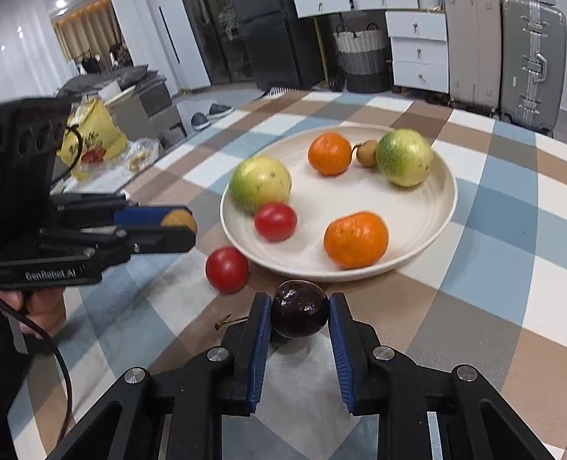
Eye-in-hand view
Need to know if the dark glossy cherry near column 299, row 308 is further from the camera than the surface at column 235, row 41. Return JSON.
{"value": false}
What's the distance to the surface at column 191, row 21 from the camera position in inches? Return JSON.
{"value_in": 97.3}
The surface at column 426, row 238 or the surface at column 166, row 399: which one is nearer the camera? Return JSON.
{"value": "surface at column 166, row 399"}
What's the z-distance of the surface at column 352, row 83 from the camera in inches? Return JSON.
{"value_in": 73.8}
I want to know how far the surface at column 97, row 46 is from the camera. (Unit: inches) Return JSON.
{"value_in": 125.5}
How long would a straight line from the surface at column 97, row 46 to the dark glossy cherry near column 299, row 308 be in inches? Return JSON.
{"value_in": 216.8}
